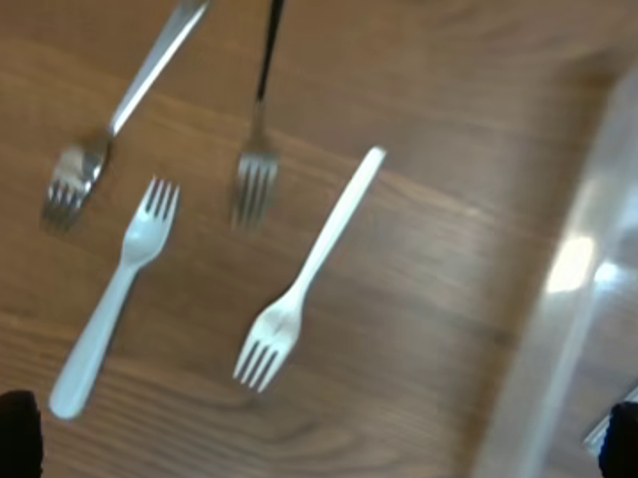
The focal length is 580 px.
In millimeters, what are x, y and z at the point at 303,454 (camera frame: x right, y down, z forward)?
(-10, 131, 358)

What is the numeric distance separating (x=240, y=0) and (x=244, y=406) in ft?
0.849

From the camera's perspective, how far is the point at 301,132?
366mm

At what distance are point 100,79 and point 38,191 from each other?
83 millimetres

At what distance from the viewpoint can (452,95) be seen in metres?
0.363

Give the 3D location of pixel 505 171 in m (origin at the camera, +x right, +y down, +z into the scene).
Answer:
(0.117, -0.043, 0.360)

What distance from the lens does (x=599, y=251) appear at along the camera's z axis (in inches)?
10.43

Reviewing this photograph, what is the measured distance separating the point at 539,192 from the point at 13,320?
342 millimetres

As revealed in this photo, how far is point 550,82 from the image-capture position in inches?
14.22

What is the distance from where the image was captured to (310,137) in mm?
366

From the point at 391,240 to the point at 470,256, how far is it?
1.95 inches

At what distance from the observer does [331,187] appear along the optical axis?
364 millimetres

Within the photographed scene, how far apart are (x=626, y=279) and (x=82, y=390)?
0.344m

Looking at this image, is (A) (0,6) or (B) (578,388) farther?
(A) (0,6)

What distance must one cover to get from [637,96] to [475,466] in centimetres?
23.2

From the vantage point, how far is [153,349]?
36.4 cm

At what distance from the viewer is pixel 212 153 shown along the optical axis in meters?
0.368

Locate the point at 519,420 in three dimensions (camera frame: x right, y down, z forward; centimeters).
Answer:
(12.2, 11.0, 35.3)

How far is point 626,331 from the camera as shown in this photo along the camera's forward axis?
0.353 meters
